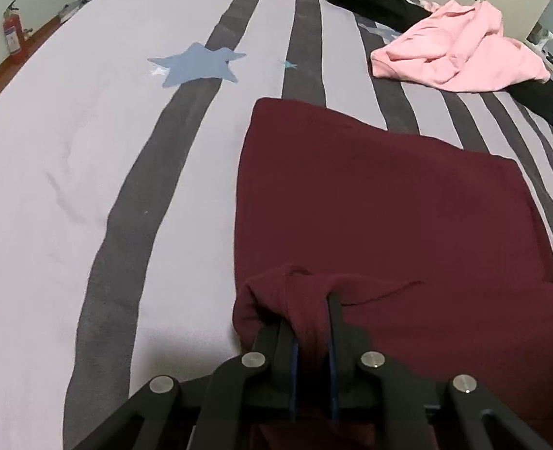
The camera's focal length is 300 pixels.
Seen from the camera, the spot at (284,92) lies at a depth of 25.7 cm.
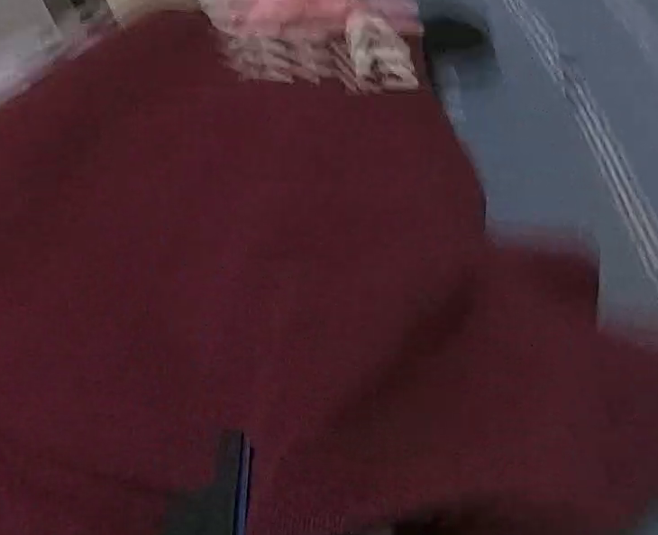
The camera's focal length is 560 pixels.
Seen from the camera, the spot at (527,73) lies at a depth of 66.8 cm.
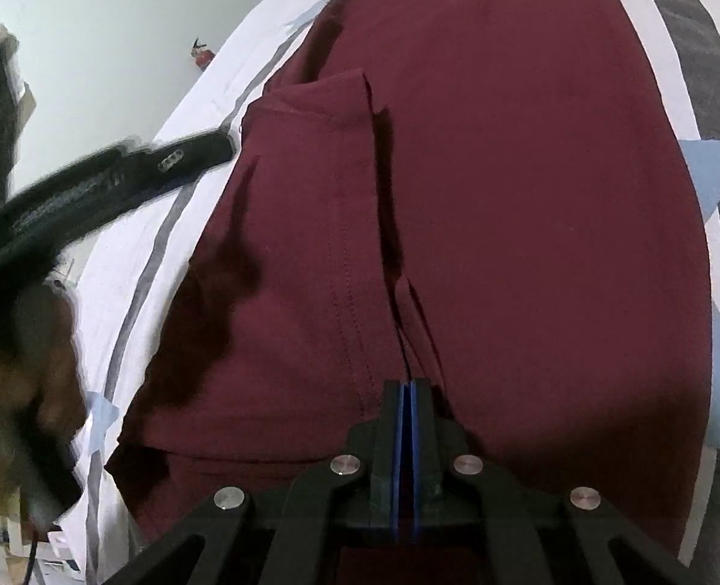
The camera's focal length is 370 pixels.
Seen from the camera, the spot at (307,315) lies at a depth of 15.3 cm.
